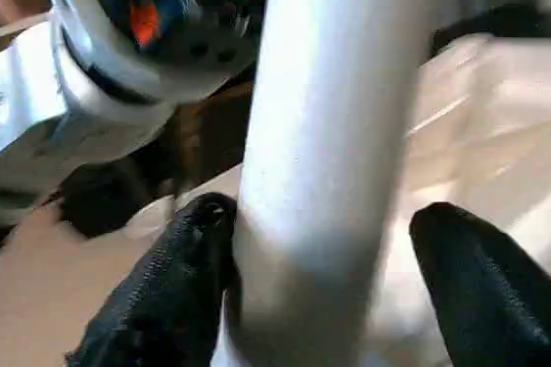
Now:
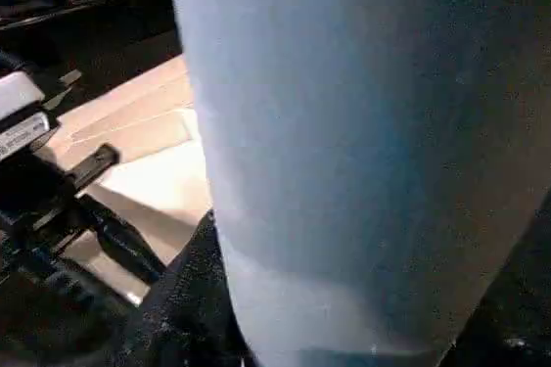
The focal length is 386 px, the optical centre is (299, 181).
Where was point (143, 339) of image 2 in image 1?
on the gripper
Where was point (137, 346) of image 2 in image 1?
on the gripper
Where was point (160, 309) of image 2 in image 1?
on the gripper
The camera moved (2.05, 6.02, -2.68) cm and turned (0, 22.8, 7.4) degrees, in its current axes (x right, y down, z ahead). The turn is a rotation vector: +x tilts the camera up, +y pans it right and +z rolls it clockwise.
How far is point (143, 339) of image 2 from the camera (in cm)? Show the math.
In image 1: it moves with the camera, so can't triangulate
Depth by eye ≈ 6.7 cm
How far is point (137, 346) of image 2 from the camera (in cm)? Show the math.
In image 1: it moves with the camera, so can't triangulate
Depth by eye ≈ 6.6 cm
